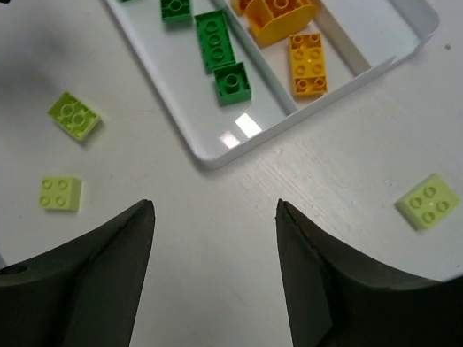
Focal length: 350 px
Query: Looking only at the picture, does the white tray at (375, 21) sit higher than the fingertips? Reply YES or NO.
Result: YES.
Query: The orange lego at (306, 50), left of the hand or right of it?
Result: Right.
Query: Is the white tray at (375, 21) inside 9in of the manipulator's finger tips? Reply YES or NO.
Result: NO.
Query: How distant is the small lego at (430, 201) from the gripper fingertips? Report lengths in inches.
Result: Approx. 9.4in.
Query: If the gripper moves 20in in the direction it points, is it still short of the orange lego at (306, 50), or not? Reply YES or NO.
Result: NO.
